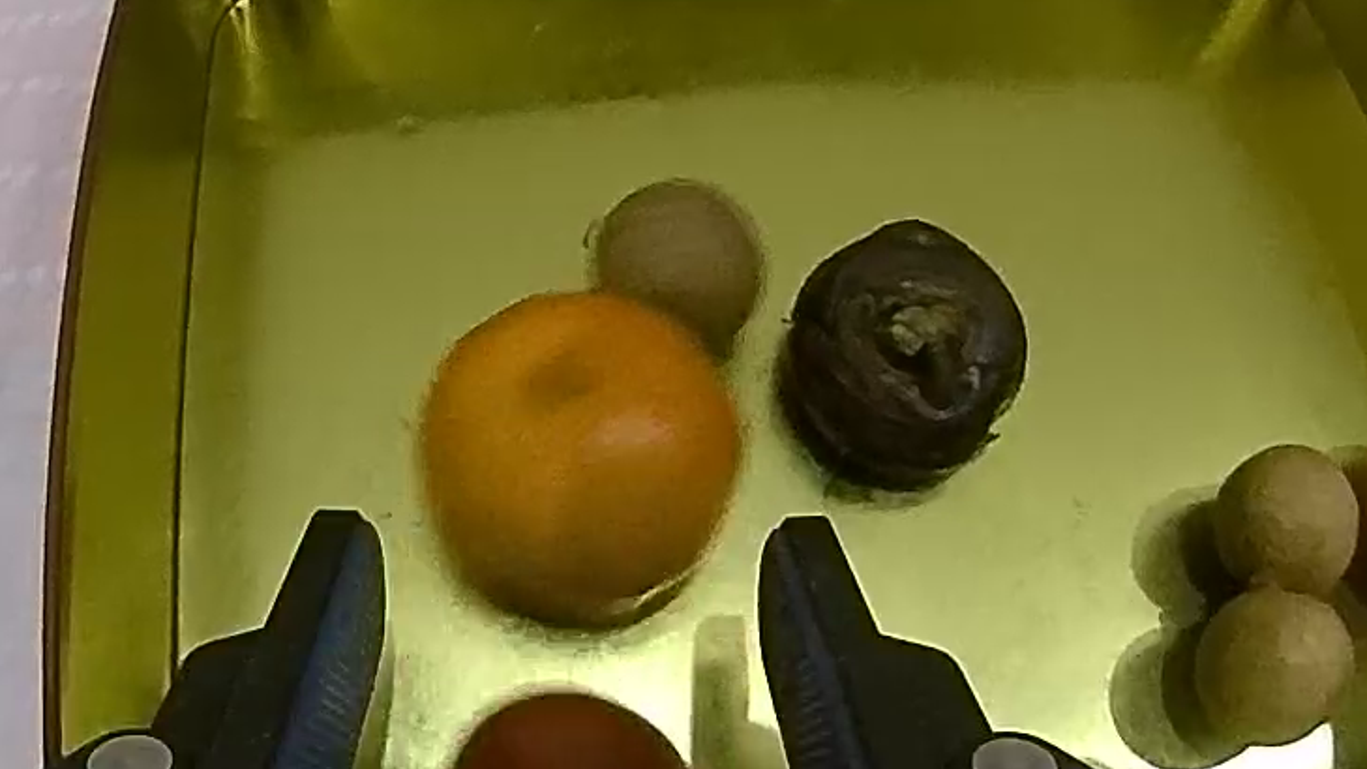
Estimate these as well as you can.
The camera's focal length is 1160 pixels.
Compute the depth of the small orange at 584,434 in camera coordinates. Around 135 mm.
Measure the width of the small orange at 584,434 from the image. I'd put it at 40 mm.
